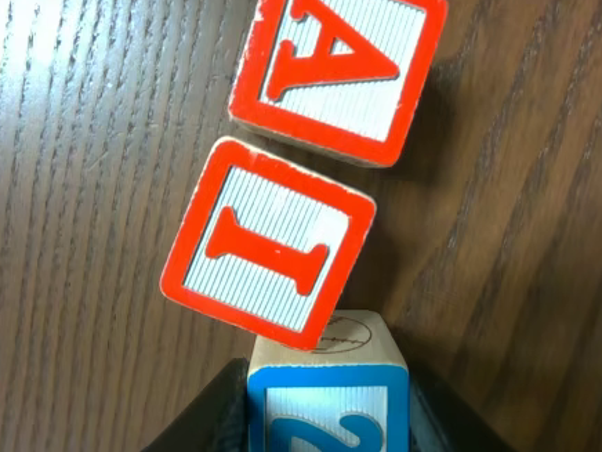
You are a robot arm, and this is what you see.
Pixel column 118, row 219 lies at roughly 0.107 m from the camera.
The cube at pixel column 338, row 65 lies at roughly 0.073 m from the camera.
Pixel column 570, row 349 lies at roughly 0.111 m from the camera.
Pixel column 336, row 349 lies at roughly 0.084 m from the camera.
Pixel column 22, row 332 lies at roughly 0.111 m from the camera.
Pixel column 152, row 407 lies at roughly 0.113 m from the camera.
